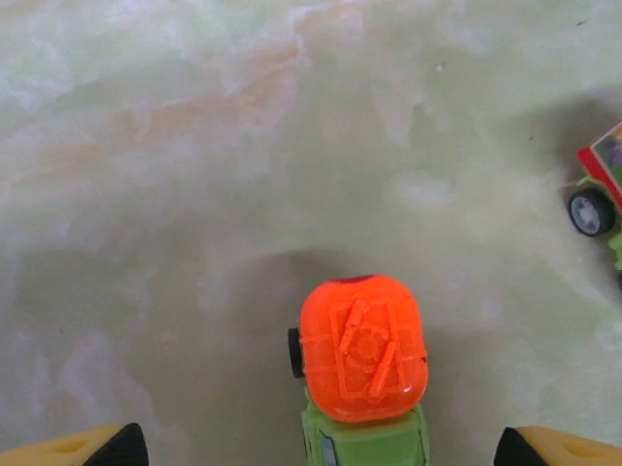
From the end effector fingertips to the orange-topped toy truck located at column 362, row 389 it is 12 millimeters.
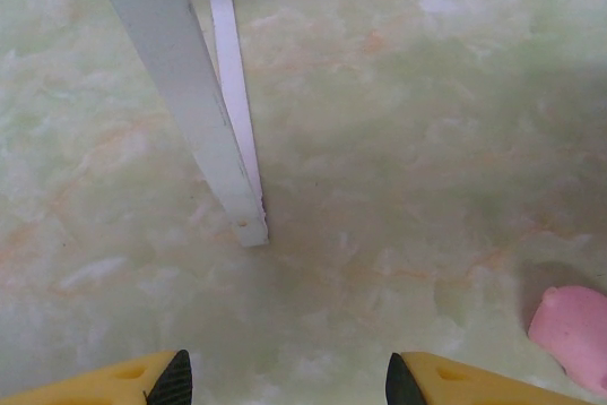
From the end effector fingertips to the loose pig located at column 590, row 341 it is 125 millimeters.
